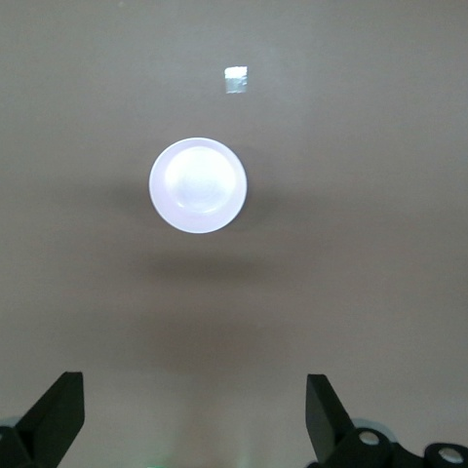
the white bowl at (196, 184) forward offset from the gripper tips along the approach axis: 35.6 centimeters
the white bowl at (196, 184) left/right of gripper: left
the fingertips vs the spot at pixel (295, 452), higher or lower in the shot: higher
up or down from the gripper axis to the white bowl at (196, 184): up
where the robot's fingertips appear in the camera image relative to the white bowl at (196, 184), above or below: below
